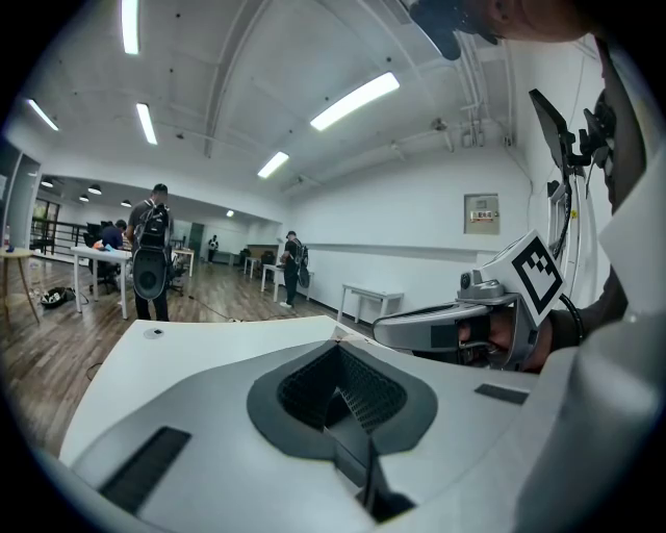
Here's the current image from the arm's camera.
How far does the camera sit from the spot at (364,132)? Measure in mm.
2181
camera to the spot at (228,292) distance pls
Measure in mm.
3075
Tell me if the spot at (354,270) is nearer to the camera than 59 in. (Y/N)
N
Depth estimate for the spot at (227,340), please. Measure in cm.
38
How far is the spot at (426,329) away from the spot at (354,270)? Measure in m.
2.84
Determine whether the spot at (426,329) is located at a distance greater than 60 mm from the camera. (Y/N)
Y
